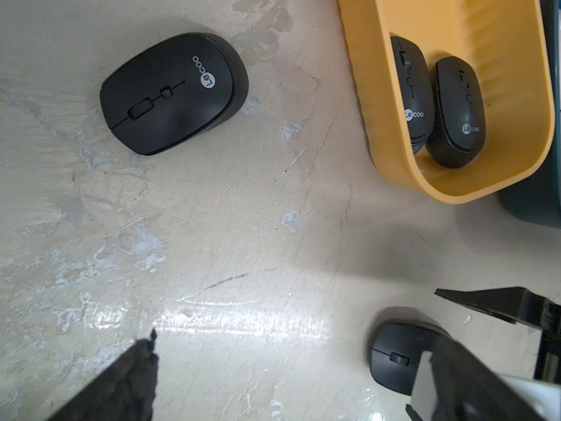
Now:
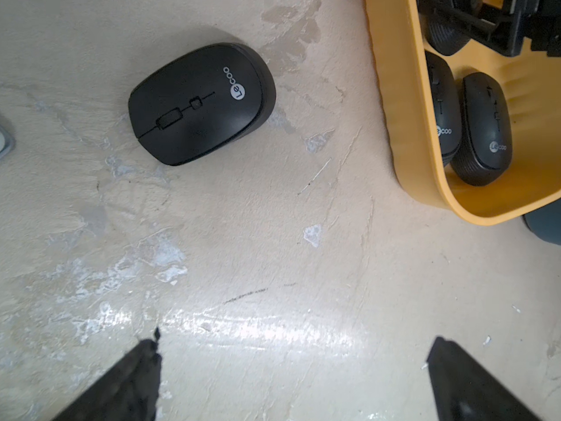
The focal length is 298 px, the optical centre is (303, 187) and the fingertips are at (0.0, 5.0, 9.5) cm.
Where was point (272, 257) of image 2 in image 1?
[251, 243]
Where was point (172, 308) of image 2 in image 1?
[153, 295]
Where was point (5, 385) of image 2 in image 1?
out of view
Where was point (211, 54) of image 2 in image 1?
[181, 43]
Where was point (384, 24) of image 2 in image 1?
[353, 10]
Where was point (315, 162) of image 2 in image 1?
[291, 149]
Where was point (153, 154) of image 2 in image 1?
[126, 144]
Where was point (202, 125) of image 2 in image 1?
[173, 115]
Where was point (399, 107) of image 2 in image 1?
[371, 92]
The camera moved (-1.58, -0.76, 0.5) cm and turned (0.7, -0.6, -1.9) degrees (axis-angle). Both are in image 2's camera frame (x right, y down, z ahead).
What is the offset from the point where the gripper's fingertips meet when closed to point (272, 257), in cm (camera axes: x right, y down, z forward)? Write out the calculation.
Match in image 1: (251, 243)
Lens distortion: small
Corrected for the turn = (251, 243) rotated by (-0.7, 0.6, 1.9) degrees = (252, 245)
Parallax in x = 252 - 272 = -20 px
Pixels from centre = 252 - 303 = -51 px
Depth = (focal length · move right - pixels from centre · move ahead) / parallax = (298 · (-1.58) - (-51) · 0.5) / (-20) = (-470.84 - (-25.5)) / (-20) = -445.34 / (-20) = 22.3 cm
Right of the camera ≈ -2.3 cm
Down from the camera ≈ 4.9 cm
Offset = (right, down, depth) - fingertips = (-2.3, 4.9, 22.3) - (0.0, 5.0, 9.5) = (-2.3, -0.1, 12.8) cm
Between the fingers? no
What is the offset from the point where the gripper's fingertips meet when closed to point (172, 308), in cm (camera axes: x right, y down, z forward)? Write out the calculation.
Match in image 1: (153, 295)
Lens distortion: small
Corrected for the turn = (153, 295) rotated by (-0.7, 0.6, 1.9) degrees = (153, 294)
Parallax in x = 153 - 172 = -19 px
Pixels from centre = 153 - 303 = -150 px
Depth = (focal length · move right - pixels from centre · move ahead) / parallax = (298 · (-1.58) - (-150) · 0.5) / (-19) = (-470.84 - (-75)) / (-19) = -395.84 / (-19) = 20.8 cm
Right of the camera ≈ -9.1 cm
Down from the camera ≈ 7.9 cm
Offset = (right, down, depth) - fingertips = (-9.1, 7.9, 20.8) - (0.0, 5.0, 9.5) = (-9.1, 2.9, 11.3) cm
Between the fingers? no
